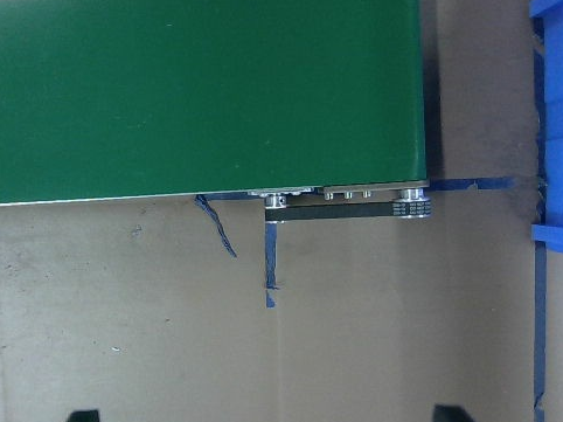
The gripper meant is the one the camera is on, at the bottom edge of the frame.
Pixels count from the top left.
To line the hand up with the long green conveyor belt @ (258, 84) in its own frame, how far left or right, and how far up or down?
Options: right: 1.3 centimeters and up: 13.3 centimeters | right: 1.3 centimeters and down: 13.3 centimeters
right: 1.3 centimeters and up: 13.3 centimeters
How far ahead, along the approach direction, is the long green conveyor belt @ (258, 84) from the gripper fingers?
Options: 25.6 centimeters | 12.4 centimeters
25.6 centimeters
